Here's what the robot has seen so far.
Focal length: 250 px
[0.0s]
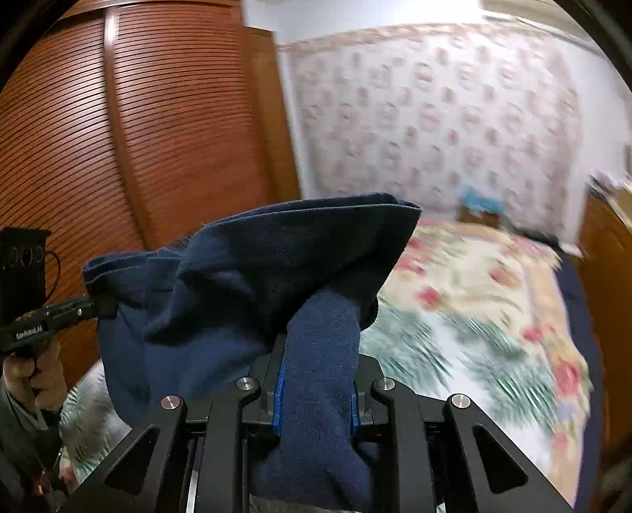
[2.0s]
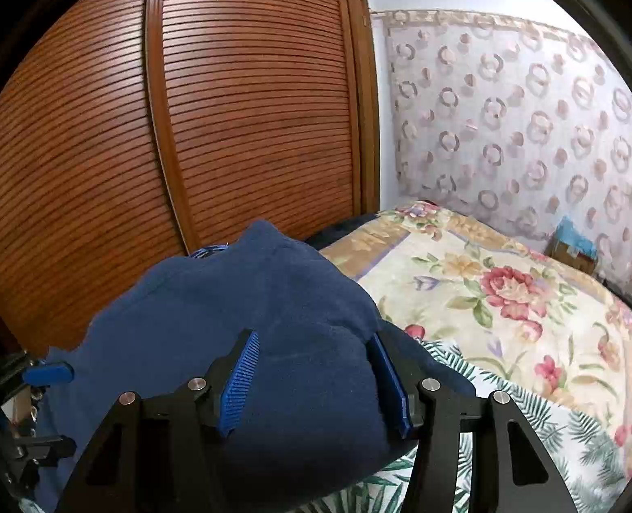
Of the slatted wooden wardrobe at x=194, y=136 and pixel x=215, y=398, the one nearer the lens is pixel x=215, y=398.
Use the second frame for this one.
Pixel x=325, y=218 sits 100.6 centimetres from the camera.
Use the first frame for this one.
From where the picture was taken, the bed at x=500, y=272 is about 85.3 centimetres away.
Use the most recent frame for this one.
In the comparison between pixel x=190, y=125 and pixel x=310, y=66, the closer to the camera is pixel x=190, y=125.
